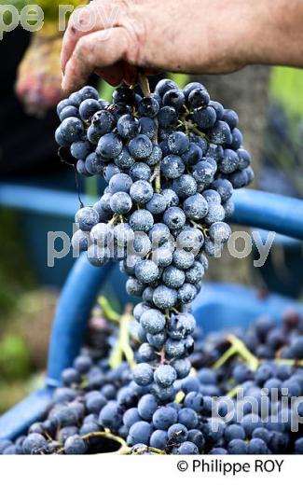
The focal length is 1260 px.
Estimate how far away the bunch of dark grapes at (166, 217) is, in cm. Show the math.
Endpoints: (122, 85), (169, 395)
Physical size ~ 20.5 cm
Size in pixels = sqrt((169 - 122)**2 + (395 - 85)**2) = 314 px
Distance = focal length * physical size / size in pixels = 1260 * 20.5 / 314 = 82.3 cm
